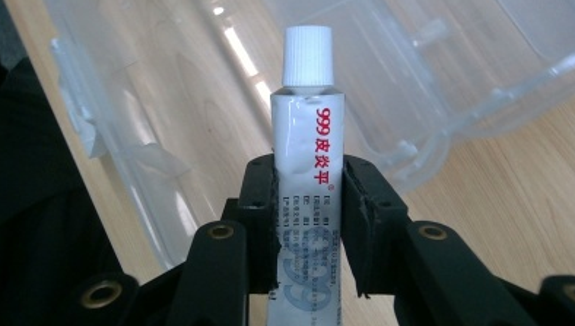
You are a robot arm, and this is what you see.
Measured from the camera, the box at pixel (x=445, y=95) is 30.5 centimetres away.
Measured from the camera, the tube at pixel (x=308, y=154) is 9.1 centimetres away.
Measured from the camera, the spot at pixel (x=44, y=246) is 27.0 centimetres away.
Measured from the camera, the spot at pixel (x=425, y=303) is 6.3 centimetres away.
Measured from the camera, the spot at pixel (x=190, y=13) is 31.3 centimetres away.
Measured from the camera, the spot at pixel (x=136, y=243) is 27.1 centimetres away.
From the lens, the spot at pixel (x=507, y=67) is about 31.3 centimetres away.
